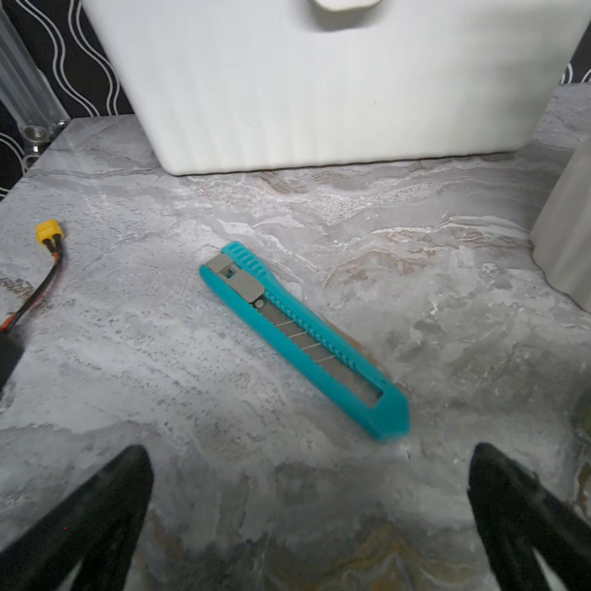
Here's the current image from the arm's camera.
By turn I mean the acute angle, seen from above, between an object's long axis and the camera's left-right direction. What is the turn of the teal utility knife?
46°
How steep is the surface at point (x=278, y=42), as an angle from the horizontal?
83°
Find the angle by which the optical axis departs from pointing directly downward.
38°
